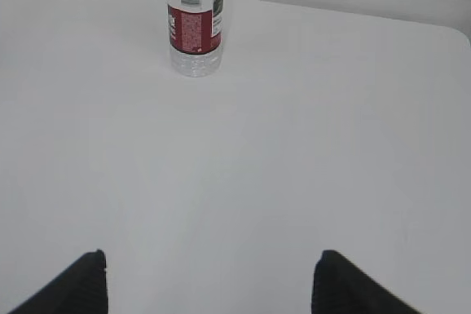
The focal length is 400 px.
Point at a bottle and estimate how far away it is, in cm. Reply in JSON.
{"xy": [195, 19], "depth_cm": 44.0}
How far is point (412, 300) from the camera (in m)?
0.339
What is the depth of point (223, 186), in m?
0.403
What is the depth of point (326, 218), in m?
0.384
